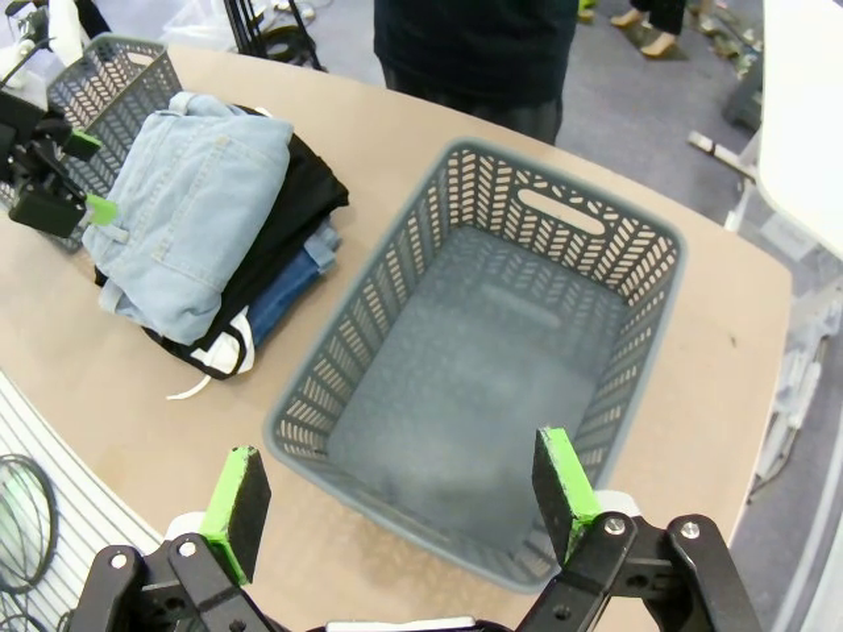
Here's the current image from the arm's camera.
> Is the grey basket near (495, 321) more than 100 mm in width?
yes
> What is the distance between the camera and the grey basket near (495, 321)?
460 mm
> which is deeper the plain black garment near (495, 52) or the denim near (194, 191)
the plain black garment
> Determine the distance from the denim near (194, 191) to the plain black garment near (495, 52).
452 mm
